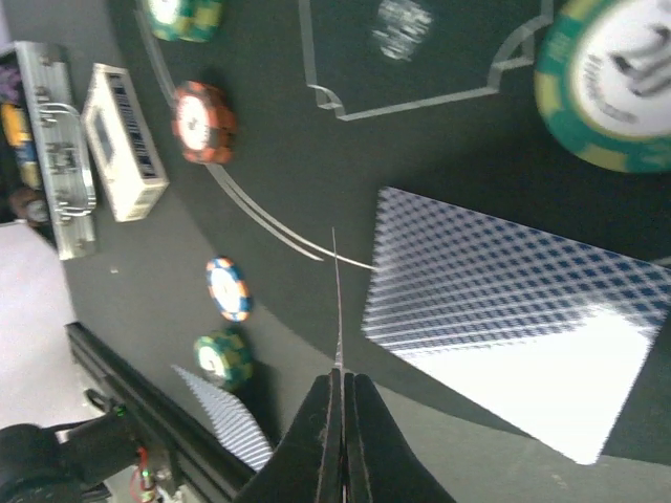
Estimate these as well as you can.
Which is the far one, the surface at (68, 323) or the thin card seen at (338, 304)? The surface at (68, 323)
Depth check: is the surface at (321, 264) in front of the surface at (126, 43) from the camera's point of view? Yes
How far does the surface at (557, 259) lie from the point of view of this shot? Roughly 110 mm
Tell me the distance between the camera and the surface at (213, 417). Roughly 301 mm
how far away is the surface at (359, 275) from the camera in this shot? Roughly 165 mm
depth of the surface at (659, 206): Roughly 92 mm
